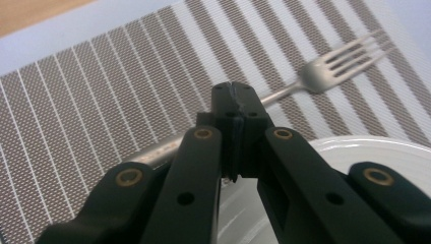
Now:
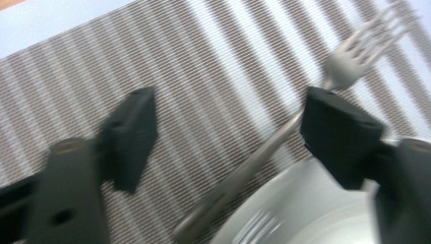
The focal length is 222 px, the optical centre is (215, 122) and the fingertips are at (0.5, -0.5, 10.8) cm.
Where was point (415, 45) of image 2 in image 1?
[391, 65]
